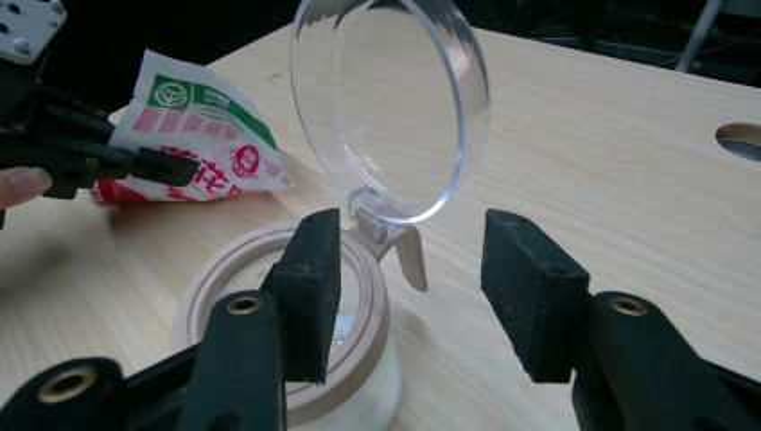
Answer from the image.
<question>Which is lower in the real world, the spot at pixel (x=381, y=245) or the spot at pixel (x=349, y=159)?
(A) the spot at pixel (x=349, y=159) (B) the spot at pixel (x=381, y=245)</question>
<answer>(B) the spot at pixel (x=381, y=245)</answer>
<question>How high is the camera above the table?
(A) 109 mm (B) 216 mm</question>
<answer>(B) 216 mm</answer>
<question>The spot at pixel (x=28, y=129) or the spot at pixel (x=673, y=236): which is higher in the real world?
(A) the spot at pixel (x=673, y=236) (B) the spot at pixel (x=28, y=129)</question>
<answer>(B) the spot at pixel (x=28, y=129)</answer>
